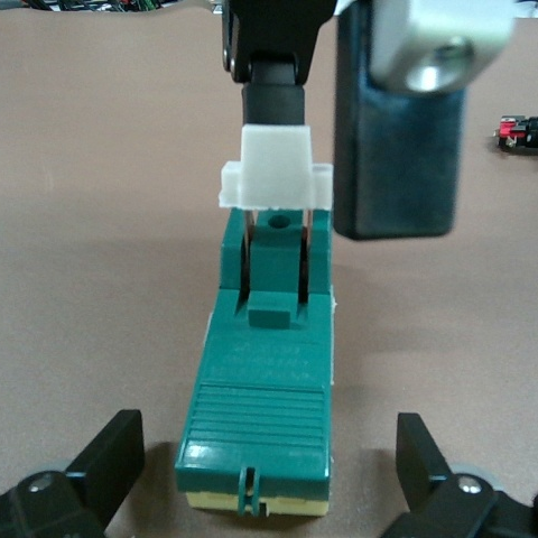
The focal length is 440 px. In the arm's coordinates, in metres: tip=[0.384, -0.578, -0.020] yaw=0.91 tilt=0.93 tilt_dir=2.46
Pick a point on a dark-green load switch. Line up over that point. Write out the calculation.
Dark-green load switch: at (263, 387)
Where the gripper would land: (271, 438)
Gap right in the picture ~ -0.001 m
Gap up in the picture ~ -0.003 m
Picture right, in the arm's axes = (cos(yaw), sin(yaw)) = (cos(0.91), sin(0.91)) = (0.614, 0.790)
Picture up, in the arm's axes = (-sin(yaw), cos(yaw)) = (-0.790, 0.614)
Move = gap right * picture right + gap up * picture up = -0.001 * (0.614, 0.790) + (-0.003) * (-0.790, 0.614) = (0.002, -0.003) m
Goal = tip + move = (0.384, -0.578) + (0.002, -0.003) = (0.386, -0.581) m
Length of the move = sqrt(0.002**2 + (-0.003)**2) = 0.004 m
Lined up to begin with (within 0.02 m)? 0.004 < 0.02, so yes
